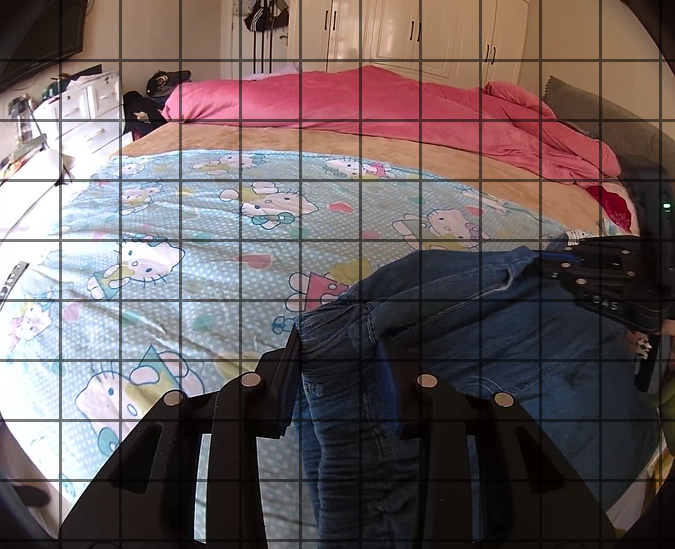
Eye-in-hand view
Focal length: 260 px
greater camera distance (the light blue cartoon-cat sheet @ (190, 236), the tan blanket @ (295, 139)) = the tan blanket
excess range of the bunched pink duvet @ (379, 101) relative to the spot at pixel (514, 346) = 42 cm
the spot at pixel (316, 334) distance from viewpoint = 13 cm
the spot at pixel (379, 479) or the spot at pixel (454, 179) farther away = the spot at pixel (454, 179)
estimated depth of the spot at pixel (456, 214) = 34 cm
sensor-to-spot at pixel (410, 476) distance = 11 cm
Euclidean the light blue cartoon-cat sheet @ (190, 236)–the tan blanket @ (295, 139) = 36 cm
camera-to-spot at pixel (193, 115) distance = 60 cm
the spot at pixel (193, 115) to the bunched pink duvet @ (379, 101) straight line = 56 cm
